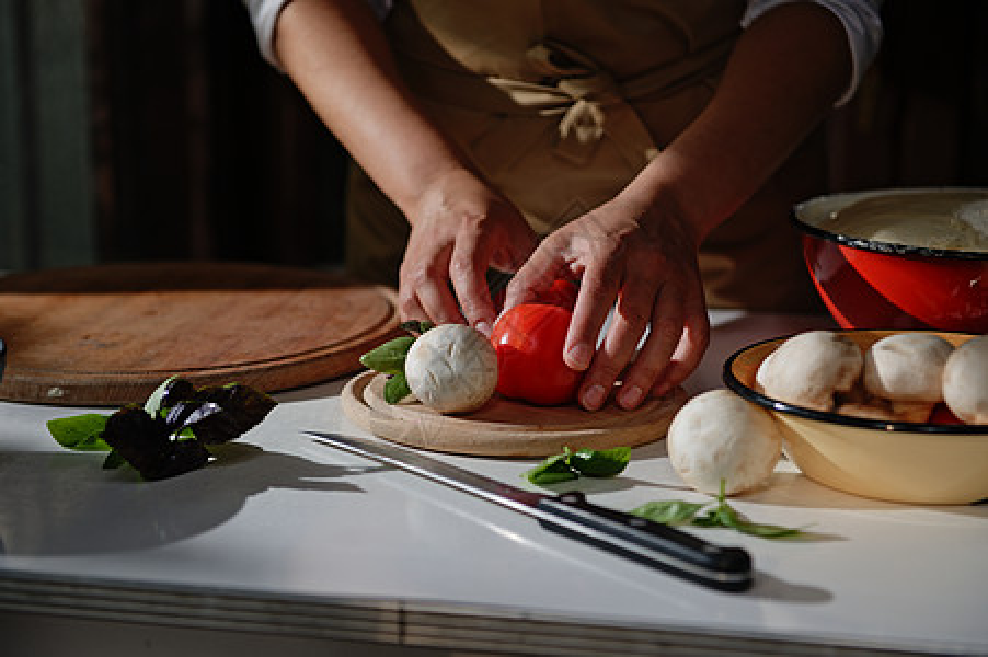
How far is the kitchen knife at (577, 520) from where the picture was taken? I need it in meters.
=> The kitchen knife at (577, 520) sits about 1.012 m away.
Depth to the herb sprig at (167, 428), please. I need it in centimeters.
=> About 112.1 cm.
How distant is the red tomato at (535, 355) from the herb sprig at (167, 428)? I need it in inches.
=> Somewhere around 9.8 in.
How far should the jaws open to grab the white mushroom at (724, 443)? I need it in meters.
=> Probably around 0.067 m.
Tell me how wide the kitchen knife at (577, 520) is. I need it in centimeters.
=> Close to 2.5 cm.
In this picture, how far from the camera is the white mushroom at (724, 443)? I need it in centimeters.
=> The white mushroom at (724, 443) sits about 106.1 cm away.
